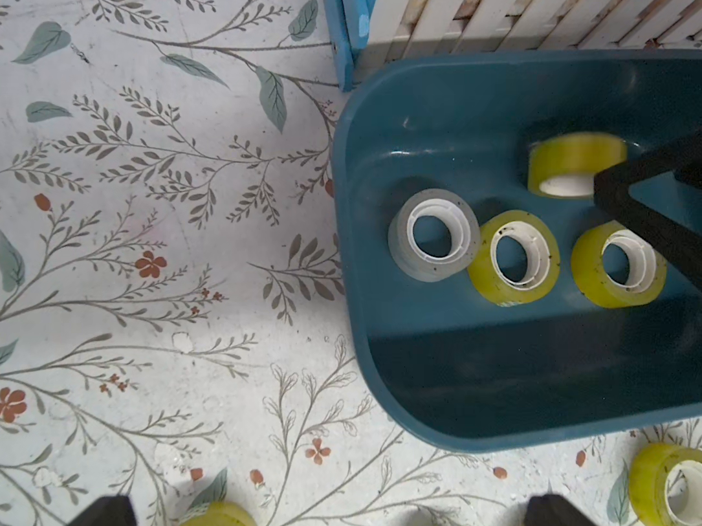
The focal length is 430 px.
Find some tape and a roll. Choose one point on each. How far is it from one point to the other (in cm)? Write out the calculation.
Tape: at (692, 523), depth ≈ 23.6 cm
Roll: at (606, 294), depth ≈ 25.1 cm
Difference across the image ≈ 12.2 cm
Depth difference = 25.1 - 23.6 = 1.5 cm
Straight-line distance = √(difference across the image² + depth difference²) = √(12.2² + 1.5²) = 12.3 cm
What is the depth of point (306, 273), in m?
0.246
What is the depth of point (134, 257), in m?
0.233
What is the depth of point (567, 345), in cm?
25.4
